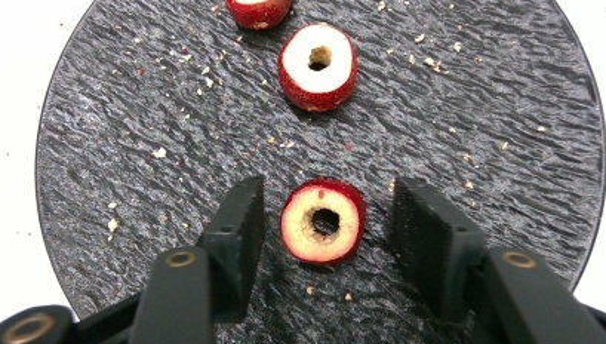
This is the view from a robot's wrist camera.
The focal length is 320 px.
Query: Camera-to-point at (476,107) range?
[1] 6.1 centimetres [2] 12.3 centimetres
Result: 2
Query: Distance between the point at (304,242) and the point at (476,107) please
[1] 8.3 centimetres [2] 3.9 centimetres [3] 17.7 centimetres [4] 37.5 centimetres
Result: 1
Query: How far is the point at (532,206) from where the picture was taken?
[1] 4.6 centimetres [2] 7.1 centimetres [3] 2.9 centimetres [4] 11.1 centimetres
Result: 4
Query: depth from camera for the point at (304,242)
[1] 26.5 centimetres [2] 10.7 centimetres [3] 16.8 centimetres [4] 6.8 centimetres
Result: 2
Query: Let me know the depth of the point at (34,9).
[1] 16.8 centimetres [2] 31.4 centimetres
Result: 1
